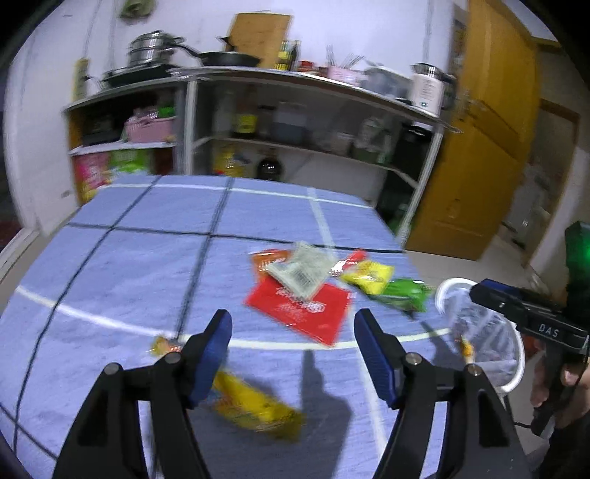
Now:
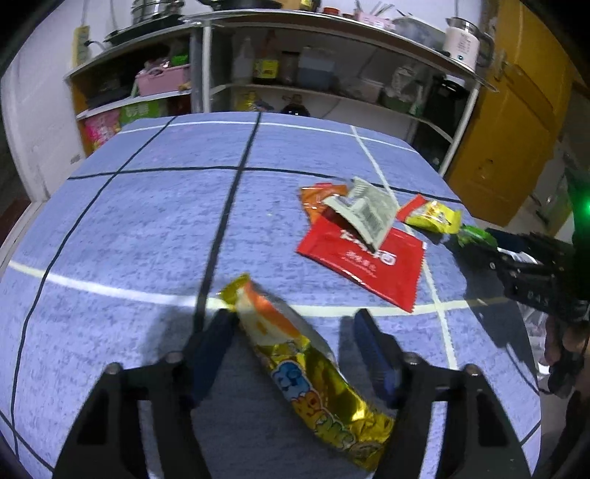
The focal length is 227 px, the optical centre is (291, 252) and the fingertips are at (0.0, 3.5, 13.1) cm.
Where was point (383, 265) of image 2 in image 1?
[311, 312]
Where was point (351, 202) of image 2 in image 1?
[288, 265]
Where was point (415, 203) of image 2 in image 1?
[353, 259]
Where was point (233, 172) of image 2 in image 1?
[203, 238]
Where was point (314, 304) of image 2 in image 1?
[255, 340]
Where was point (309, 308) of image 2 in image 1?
[252, 343]
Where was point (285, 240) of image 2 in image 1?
[238, 295]
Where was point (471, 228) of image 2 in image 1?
[400, 280]
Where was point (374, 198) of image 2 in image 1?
[310, 260]
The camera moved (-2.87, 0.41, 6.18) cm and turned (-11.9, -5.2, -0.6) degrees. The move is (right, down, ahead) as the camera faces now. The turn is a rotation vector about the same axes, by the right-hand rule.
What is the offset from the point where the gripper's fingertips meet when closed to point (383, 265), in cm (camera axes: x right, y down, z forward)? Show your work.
Match in image 1: (311, 312)
Lens distortion: too large to triangulate
Depth by eye ≈ 15.7 cm
Right of the camera ≈ 6.7 cm
Down from the camera ≈ 0.9 cm
Offset = (right, down, depth) - fingertips = (6.7, 0.9, 15.7) - (0.0, 3.5, 13.1) = (6.7, -2.6, 2.6) cm
Between the fingers? no
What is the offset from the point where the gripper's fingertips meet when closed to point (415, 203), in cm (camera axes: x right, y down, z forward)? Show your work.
Match in image 1: (353, 259)
Lens distortion: too large to triangulate
Depth by eye ≈ 20.0 cm
Right of the camera ≈ 12.4 cm
Down from the camera ≈ -4.9 cm
Offset = (right, down, depth) - fingertips = (12.4, -4.9, 20.0) - (0.0, 3.5, 13.1) = (12.4, -8.4, 6.9) cm
Between the fingers? no
